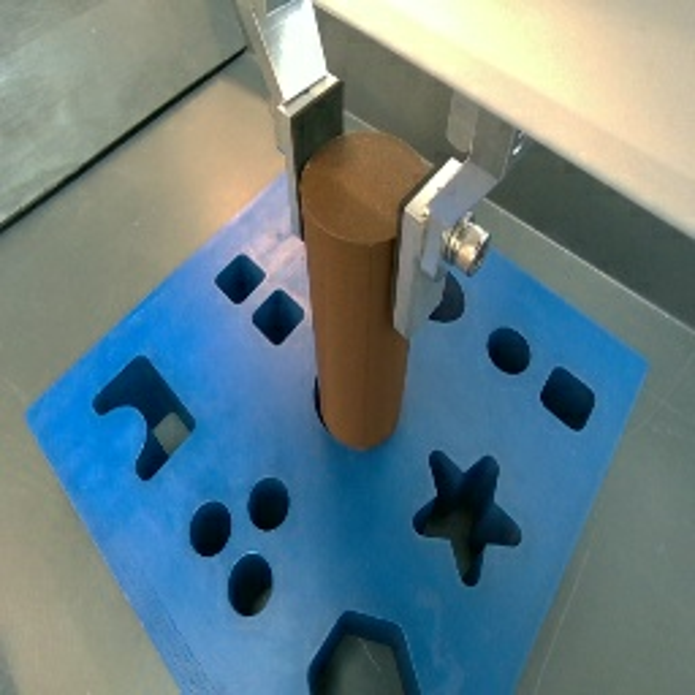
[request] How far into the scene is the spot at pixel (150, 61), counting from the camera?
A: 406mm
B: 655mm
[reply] A
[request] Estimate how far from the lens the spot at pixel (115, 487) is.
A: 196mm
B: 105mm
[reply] A
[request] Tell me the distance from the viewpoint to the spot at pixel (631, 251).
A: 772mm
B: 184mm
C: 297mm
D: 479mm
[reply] C
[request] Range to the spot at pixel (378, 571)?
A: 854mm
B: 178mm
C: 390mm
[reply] B
